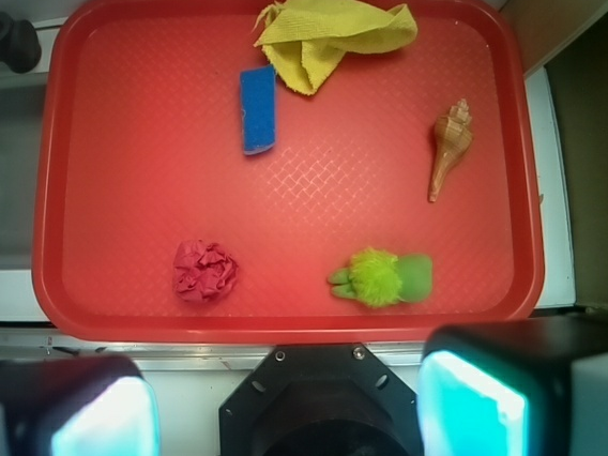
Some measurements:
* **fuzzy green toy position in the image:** column 382, row 278
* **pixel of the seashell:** column 450, row 148
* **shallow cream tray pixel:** Not in the image.
